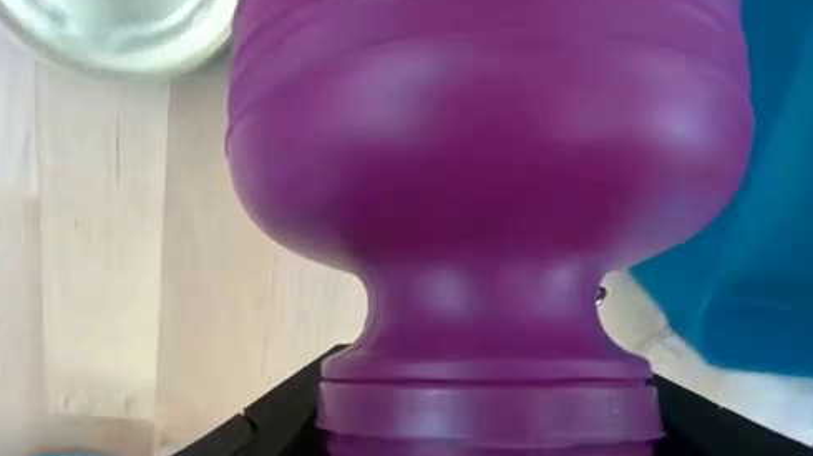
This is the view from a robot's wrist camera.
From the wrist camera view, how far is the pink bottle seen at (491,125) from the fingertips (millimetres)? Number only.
64

